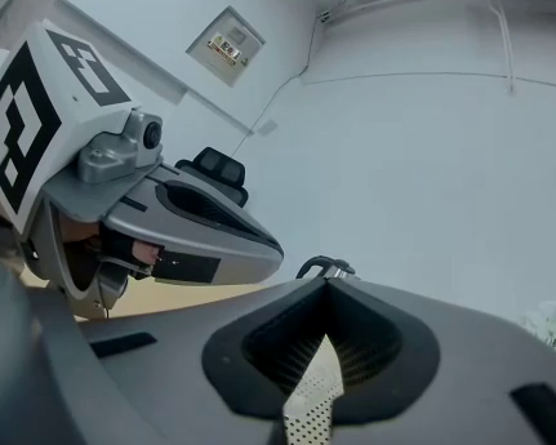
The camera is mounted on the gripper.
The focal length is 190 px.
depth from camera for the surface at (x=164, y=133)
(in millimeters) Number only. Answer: 1285
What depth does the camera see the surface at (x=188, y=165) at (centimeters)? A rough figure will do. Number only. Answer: 117
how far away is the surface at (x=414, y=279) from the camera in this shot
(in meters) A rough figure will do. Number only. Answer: 0.63
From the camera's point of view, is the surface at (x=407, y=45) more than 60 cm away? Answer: Yep
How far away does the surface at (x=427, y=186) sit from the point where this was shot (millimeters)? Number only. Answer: 644
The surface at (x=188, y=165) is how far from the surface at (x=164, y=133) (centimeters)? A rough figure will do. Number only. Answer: 42
